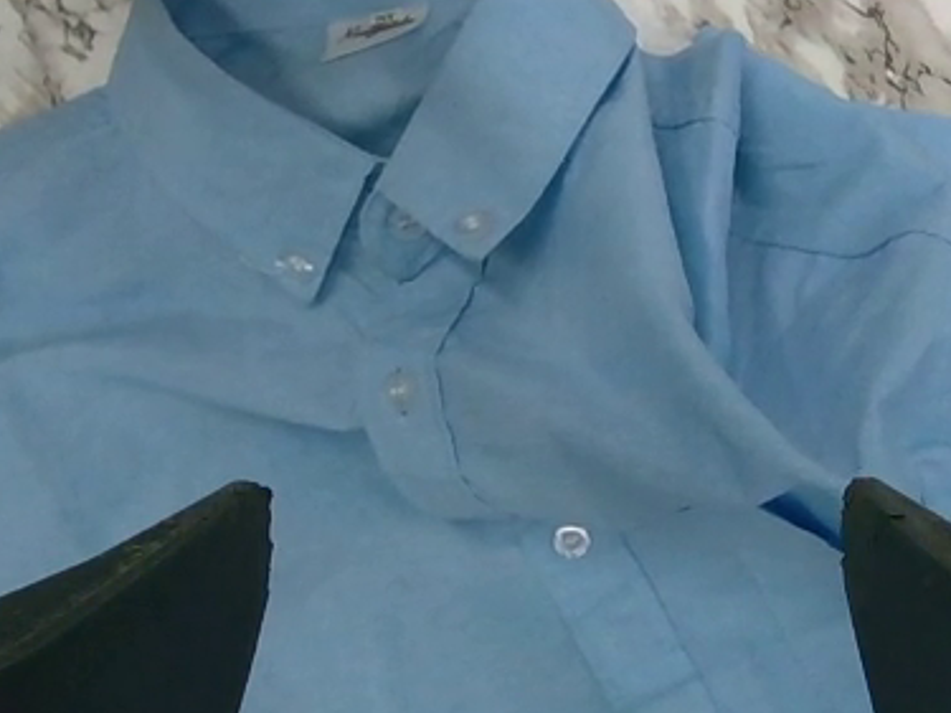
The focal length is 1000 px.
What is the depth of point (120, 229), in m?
0.30
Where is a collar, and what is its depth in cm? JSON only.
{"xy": [262, 176], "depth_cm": 28.6}
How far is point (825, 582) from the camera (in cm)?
30.4
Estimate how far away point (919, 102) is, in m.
0.32
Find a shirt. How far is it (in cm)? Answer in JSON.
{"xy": [554, 315], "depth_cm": 26.6}
